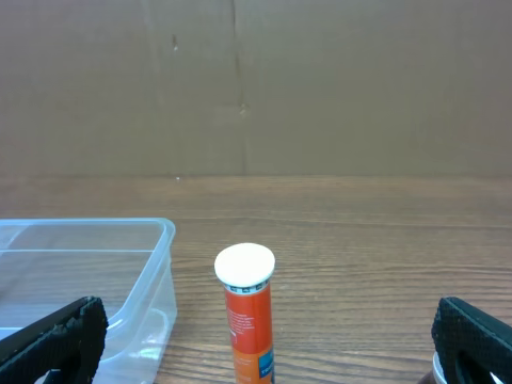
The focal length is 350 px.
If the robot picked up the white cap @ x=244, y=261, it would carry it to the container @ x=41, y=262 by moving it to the left in the frame.
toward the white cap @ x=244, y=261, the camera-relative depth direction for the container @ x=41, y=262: closer
